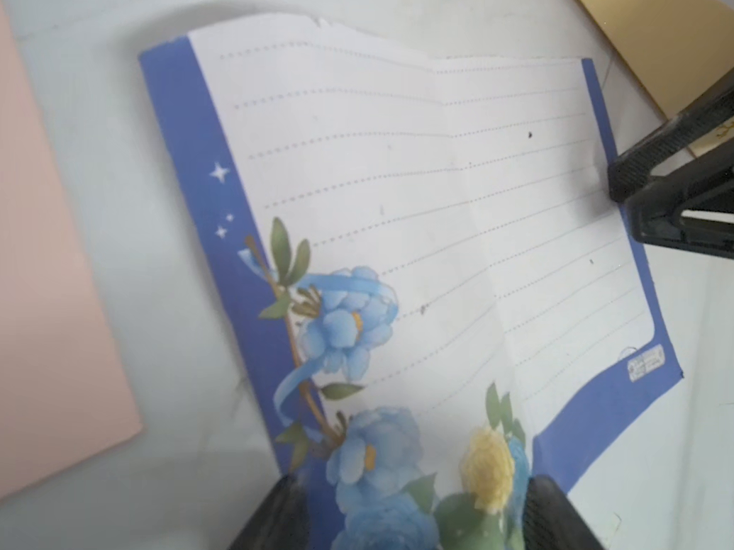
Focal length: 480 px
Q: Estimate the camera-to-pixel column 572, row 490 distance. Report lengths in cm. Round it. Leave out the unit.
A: 15
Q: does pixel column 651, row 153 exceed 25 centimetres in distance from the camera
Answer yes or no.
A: no
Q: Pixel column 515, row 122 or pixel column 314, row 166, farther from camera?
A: pixel column 515, row 122
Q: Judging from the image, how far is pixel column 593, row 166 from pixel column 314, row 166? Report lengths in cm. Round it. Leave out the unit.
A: 11
